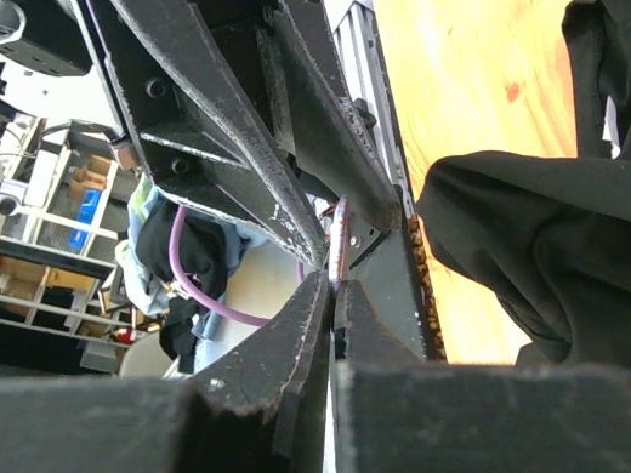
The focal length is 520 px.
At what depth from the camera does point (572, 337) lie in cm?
18.9

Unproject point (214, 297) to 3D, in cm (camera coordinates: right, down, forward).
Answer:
(-14.2, 8.7, 75.6)

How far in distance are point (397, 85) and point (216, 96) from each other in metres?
0.401

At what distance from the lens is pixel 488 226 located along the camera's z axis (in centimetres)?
19.9

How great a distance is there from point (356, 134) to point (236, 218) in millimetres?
51

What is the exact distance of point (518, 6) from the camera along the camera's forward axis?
0.373 metres

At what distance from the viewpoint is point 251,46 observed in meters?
0.177

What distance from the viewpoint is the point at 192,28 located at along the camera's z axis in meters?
0.146

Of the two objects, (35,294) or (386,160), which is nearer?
(386,160)

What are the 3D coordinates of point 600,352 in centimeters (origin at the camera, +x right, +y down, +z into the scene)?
(10.6, 4.3, 18.7)

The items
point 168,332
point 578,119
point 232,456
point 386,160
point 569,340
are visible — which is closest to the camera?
point 232,456

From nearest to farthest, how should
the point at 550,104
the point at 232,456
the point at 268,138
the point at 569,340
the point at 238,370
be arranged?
the point at 232,456 → the point at 238,370 → the point at 268,138 → the point at 569,340 → the point at 550,104

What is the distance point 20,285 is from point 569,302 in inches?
193.77

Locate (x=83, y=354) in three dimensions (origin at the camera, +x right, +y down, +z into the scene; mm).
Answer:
(-1995, 1020, 4677)

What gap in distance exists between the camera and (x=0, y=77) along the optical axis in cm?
45.9

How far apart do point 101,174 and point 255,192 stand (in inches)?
175.13

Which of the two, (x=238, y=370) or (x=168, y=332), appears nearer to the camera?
(x=238, y=370)

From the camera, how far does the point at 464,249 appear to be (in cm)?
19.9

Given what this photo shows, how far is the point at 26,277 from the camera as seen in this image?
4425mm

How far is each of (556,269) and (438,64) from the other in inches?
11.89

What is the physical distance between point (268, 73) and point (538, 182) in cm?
10.4

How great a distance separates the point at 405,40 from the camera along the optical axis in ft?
1.729

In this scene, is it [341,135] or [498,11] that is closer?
[341,135]
